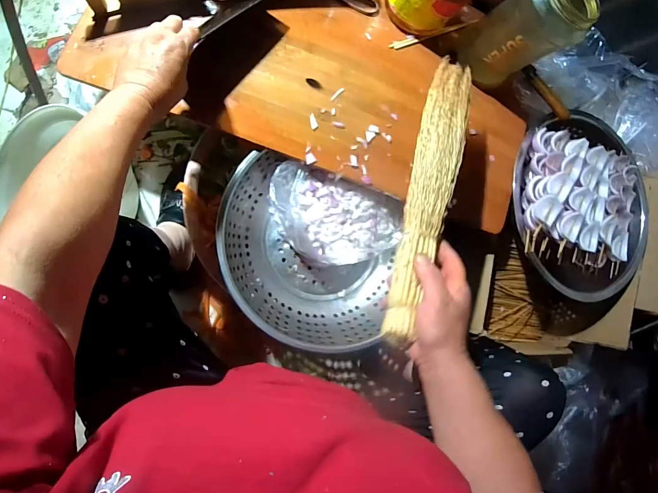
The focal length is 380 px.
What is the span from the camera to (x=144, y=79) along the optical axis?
318mm

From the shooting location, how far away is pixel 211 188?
620 millimetres

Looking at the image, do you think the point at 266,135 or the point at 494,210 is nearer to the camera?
the point at 266,135

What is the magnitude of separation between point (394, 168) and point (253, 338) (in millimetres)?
467

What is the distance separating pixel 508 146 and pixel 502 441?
474mm

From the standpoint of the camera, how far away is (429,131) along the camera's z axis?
1.411 feet

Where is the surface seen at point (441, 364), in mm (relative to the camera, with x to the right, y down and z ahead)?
(109, 121, 360)

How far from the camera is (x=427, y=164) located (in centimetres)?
42.2

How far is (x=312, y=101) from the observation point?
0.525 m

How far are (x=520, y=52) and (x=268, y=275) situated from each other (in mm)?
521

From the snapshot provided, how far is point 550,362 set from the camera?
80.6 cm

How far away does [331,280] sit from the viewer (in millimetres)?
659

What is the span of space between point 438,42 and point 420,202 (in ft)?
1.084

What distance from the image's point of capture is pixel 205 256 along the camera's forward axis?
0.601 metres

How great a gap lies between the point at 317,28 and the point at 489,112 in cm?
31.8

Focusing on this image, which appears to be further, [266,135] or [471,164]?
[471,164]

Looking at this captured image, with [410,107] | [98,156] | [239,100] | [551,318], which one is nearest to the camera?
[98,156]

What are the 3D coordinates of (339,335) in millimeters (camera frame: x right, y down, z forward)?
(14, 139, 586)

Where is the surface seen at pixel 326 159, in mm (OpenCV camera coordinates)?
(-4, -123, 535)

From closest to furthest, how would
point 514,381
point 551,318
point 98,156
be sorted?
point 98,156, point 514,381, point 551,318

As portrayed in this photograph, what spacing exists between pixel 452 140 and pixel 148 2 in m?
0.532

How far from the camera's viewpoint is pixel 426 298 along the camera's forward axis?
368 mm
